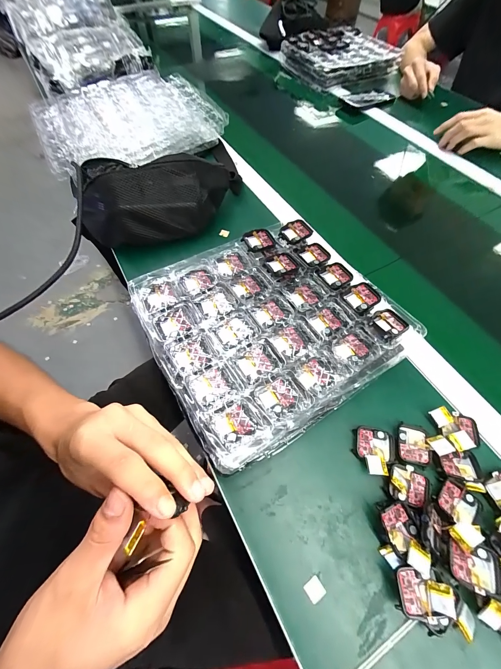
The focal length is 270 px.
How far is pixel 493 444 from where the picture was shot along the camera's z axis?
1.069ft

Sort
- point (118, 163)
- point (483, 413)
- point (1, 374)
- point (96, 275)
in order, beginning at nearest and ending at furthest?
point (1, 374)
point (483, 413)
point (118, 163)
point (96, 275)

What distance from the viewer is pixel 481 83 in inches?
33.37

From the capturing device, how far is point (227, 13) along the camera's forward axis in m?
1.148

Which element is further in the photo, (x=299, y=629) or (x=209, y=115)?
(x=209, y=115)

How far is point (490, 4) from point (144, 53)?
946mm

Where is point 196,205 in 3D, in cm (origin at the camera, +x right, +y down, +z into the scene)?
(-9.0, -21.3, 45.1)

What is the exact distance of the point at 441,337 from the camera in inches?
18.05

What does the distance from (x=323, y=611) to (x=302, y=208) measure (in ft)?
2.065

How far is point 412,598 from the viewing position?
245 mm

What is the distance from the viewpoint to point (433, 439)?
31.5 cm

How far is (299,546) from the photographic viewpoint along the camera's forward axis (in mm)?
279

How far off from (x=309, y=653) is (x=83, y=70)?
3.439 ft

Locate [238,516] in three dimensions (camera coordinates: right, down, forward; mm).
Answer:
(-13, 195, 294)

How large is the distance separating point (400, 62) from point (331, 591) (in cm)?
123.0

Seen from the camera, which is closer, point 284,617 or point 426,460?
point 284,617

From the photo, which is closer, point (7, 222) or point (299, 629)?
point (299, 629)

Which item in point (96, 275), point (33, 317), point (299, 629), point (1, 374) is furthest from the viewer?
point (96, 275)

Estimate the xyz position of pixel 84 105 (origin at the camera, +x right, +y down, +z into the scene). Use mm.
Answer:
(-349, -482, 575)

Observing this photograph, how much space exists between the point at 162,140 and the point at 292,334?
474 mm

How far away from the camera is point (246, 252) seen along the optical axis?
400 mm

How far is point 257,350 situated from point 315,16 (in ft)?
3.679

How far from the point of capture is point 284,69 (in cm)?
85.5
